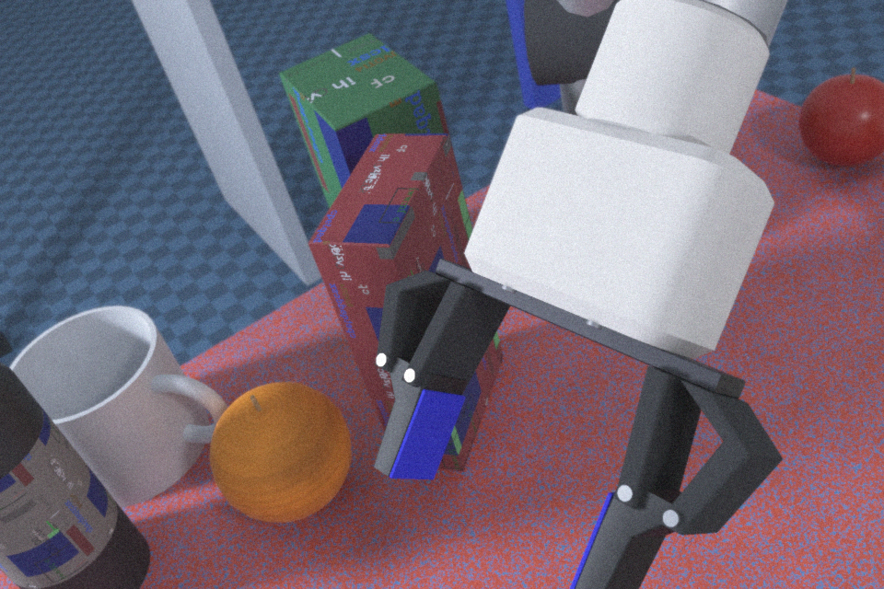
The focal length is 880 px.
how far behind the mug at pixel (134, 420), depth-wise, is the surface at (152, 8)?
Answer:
Something like 1.39m.
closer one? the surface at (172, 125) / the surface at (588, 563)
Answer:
The surface at (588, 563) is nearer the lens.
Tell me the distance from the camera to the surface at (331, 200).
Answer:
0.58m or so.
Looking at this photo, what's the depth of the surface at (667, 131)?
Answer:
Around 0.26m.
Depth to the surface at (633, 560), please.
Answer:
Depth: 0.26m.
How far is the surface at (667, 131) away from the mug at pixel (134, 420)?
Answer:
Somewhere around 0.34m.
